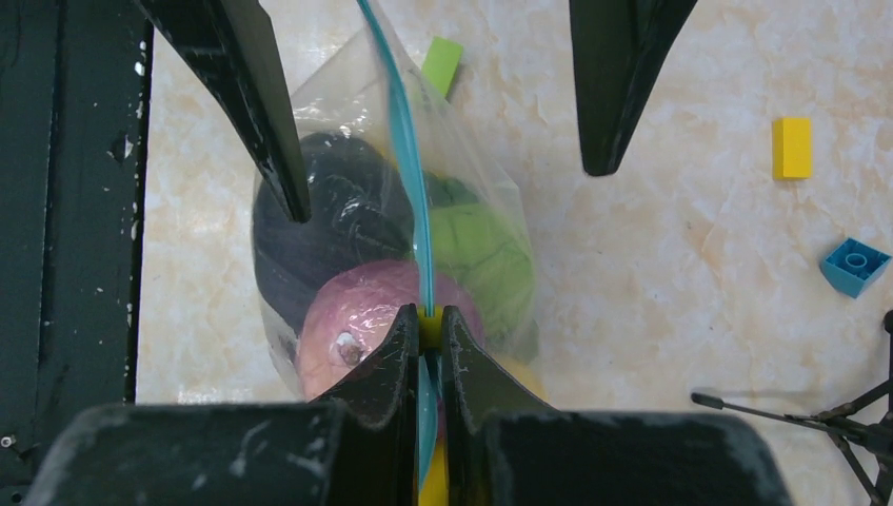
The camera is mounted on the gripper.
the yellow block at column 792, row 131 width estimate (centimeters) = 3
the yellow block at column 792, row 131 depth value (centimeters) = 37
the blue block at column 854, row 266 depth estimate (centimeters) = 36
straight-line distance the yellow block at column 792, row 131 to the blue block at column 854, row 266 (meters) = 0.12
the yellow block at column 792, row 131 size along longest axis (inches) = 2
